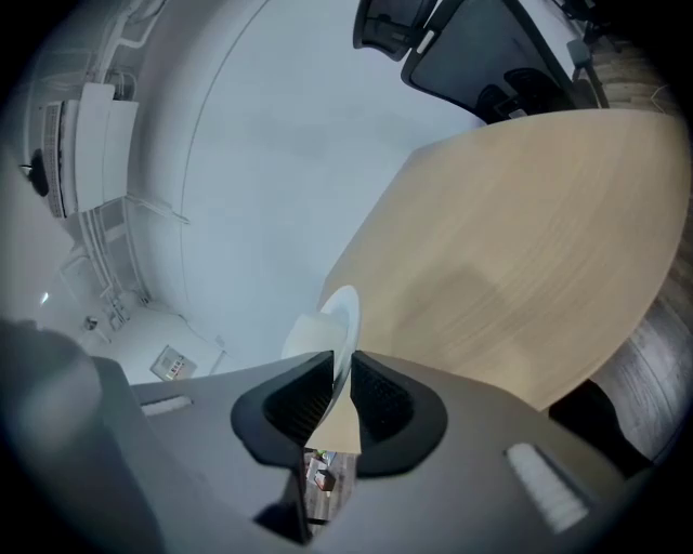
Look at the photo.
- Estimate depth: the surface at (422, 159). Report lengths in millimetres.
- I'd estimate 535 millimetres.
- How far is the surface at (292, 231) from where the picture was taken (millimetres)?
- The camera is 1040 millimetres from the surface at (292, 231).
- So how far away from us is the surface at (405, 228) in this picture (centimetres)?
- Roughly 40.3 centimetres.
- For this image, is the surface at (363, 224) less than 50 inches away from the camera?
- Yes.
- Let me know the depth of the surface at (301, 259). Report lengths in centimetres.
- Roughly 114.2 centimetres.
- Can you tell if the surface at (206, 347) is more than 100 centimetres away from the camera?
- Yes.
